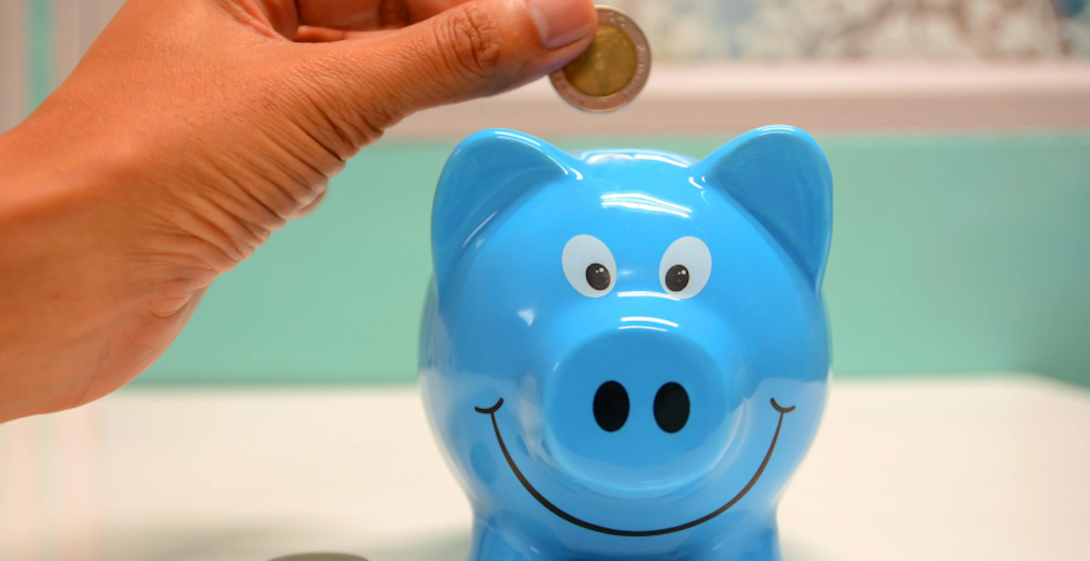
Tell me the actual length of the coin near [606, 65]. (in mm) 26
